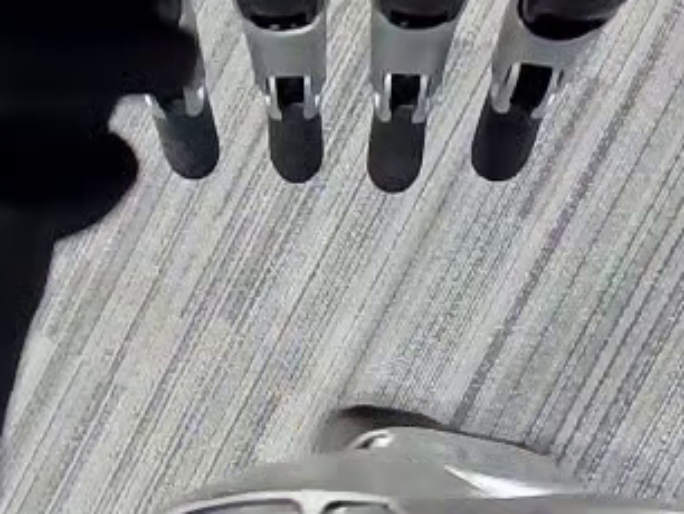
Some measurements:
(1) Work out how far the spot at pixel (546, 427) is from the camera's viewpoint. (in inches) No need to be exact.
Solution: 22 in
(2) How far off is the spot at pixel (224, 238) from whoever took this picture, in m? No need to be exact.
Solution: 0.69 m
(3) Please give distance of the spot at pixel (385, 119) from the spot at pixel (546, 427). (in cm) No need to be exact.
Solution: 44 cm
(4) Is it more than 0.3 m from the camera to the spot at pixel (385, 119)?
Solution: no
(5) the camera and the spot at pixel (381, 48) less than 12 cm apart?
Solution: no
